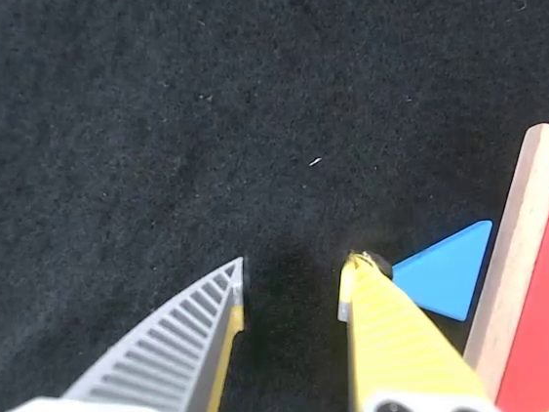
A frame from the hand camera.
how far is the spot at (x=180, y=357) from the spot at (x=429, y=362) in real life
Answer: ~50 mm.
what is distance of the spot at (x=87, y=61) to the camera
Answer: ~140 mm.
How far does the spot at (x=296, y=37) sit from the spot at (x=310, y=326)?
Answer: ~94 mm.
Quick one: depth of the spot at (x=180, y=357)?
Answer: ~89 mm.
